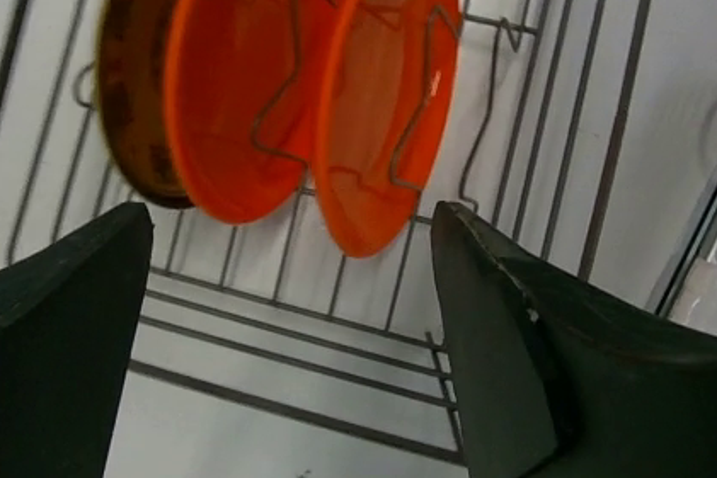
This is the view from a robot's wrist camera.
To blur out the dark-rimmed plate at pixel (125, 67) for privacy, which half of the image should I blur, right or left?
left
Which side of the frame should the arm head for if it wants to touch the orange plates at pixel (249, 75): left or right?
left
